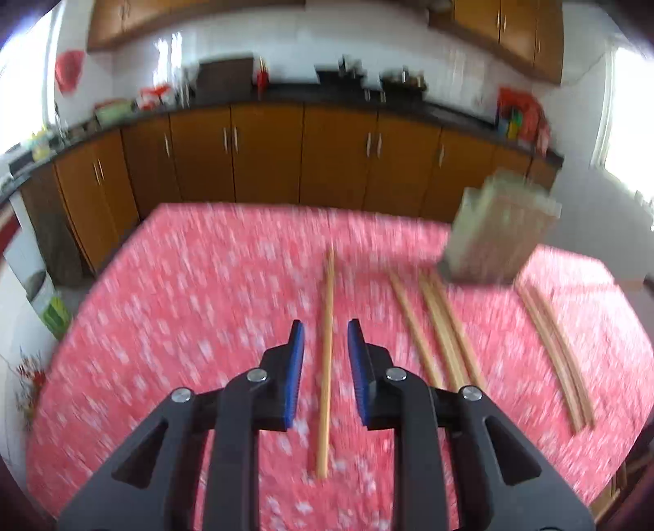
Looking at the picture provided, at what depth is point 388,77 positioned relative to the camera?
1.145 meters

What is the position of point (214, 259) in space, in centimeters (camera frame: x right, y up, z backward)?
(-13.9, 0.9, -29.0)

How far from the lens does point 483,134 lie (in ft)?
3.700

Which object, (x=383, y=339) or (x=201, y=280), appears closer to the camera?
(x=383, y=339)

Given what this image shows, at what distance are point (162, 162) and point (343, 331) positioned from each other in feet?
4.997

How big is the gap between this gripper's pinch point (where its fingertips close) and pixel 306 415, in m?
0.089

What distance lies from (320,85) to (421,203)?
3.325ft

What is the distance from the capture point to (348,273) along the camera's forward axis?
0.296 m

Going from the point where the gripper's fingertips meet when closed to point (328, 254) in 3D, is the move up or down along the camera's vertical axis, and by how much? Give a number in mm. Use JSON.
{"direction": "up", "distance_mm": 51}

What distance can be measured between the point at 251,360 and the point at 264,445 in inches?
2.97

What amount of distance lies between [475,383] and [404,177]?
1.349 meters

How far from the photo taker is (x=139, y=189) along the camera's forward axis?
1264mm

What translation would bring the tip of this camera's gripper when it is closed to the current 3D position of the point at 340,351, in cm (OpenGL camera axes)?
(1.3, -4.1, -8.5)

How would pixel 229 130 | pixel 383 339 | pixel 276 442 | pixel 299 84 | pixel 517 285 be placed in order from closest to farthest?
pixel 276 442, pixel 383 339, pixel 517 285, pixel 229 130, pixel 299 84

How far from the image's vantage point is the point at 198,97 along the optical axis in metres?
1.282

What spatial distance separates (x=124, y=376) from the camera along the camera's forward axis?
158 mm

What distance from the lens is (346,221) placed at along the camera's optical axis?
38.4cm

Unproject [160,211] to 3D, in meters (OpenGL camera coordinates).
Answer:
(-0.293, 0.097, -0.367)

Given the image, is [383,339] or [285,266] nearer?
[383,339]

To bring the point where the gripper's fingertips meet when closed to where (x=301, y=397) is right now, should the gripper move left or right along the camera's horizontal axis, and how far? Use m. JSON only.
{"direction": "left", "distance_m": 0.019}

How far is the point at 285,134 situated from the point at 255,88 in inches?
25.63

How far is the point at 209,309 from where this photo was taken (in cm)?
23.4

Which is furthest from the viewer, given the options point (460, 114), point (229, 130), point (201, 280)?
point (460, 114)

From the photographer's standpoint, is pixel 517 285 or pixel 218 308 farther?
pixel 517 285

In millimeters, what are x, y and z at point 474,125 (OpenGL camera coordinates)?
(1037, 987, -1326)

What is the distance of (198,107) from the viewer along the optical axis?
39.23 inches

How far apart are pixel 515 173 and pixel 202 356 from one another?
1.919 metres
